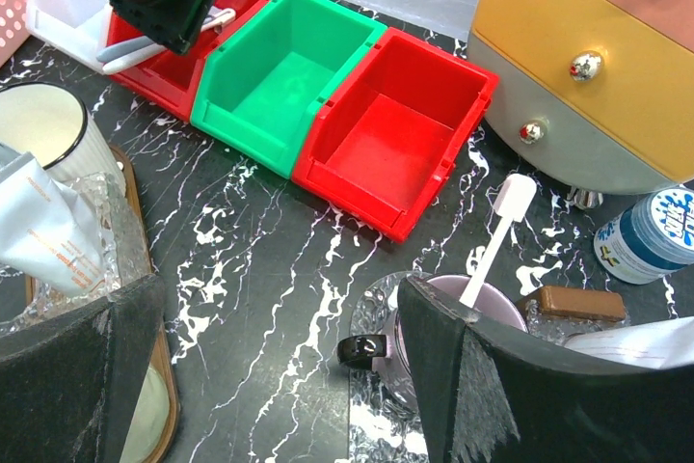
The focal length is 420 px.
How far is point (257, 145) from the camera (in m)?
0.397
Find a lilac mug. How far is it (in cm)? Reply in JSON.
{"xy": [366, 351], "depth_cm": 27.3}
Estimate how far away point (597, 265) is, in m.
0.393
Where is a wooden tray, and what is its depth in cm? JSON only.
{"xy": [162, 357], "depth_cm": 31.8}
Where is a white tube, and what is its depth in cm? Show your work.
Position in the image: (22, 219)
Endpoints: (11, 265), (52, 180)
Size in the image = √((52 - 11)² + (265 - 180)²) = 94 px
Real size ≈ 4.9 cm
Distance from the camera = focal length × real size / size in the image = 420 × 4.9 / 94 = 21.9 cm
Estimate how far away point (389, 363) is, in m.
0.277
